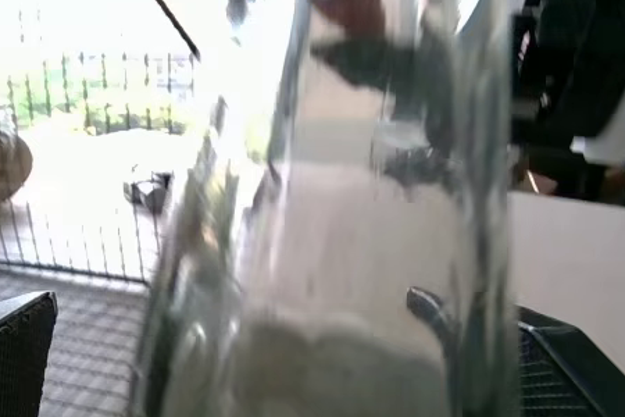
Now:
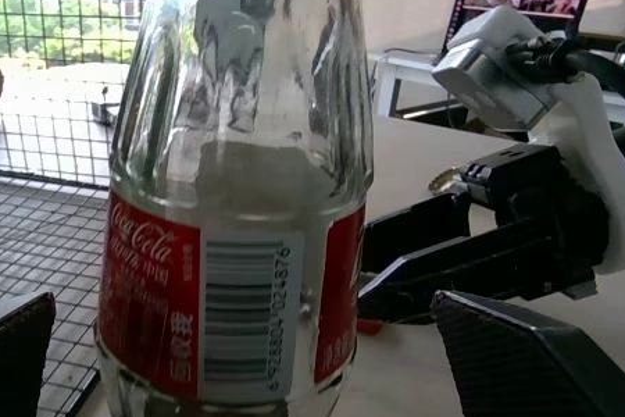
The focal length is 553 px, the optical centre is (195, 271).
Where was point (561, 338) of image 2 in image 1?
on the gripper
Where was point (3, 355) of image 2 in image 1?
on the gripper
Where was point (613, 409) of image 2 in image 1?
on the gripper
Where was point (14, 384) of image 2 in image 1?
on the gripper
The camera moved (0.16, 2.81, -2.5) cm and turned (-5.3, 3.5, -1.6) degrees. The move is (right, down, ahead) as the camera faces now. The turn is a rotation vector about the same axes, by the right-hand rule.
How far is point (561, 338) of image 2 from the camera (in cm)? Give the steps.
Same point in image 1: it moves with the camera, so can't triangulate
Depth ≈ 7.3 cm
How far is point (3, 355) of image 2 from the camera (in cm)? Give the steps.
Same point in image 1: it moves with the camera, so can't triangulate
Depth ≈ 7.7 cm
